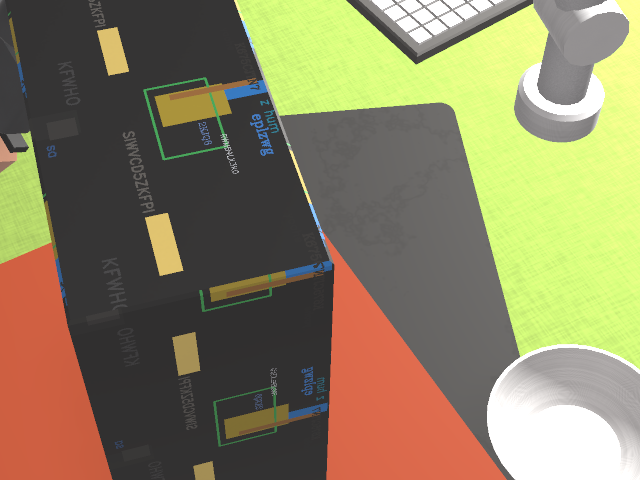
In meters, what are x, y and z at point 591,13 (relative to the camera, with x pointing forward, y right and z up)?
(0.934, 0.217, 0.181)

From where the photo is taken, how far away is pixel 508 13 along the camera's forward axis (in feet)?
3.747

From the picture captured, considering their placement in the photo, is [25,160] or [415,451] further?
[25,160]

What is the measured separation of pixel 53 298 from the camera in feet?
1.921

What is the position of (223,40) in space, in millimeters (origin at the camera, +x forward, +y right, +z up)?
(287, -24, 49)

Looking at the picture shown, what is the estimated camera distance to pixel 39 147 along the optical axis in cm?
26.5

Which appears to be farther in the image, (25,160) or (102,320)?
(25,160)

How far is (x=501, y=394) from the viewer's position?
2.801ft

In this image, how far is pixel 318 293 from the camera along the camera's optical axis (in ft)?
0.833

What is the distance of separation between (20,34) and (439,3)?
886 mm

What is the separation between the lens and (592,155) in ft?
3.411

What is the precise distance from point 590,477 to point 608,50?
0.355 meters

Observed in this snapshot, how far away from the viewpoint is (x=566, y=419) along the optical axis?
87.3 centimetres

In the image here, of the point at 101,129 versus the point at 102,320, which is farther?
the point at 101,129

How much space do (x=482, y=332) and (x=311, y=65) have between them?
0.328 meters

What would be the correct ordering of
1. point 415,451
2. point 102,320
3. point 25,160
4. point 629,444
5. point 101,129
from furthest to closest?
point 25,160 → point 629,444 → point 415,451 → point 101,129 → point 102,320

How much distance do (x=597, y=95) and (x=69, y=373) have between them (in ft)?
2.069

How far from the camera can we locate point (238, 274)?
244 millimetres

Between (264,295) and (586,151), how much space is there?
0.837 m

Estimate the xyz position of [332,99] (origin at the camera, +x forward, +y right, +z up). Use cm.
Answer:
(107.8, 1.2, 12.9)

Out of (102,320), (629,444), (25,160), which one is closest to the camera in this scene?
(102,320)

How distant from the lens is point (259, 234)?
0.823 ft

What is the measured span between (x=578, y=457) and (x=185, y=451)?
614 millimetres
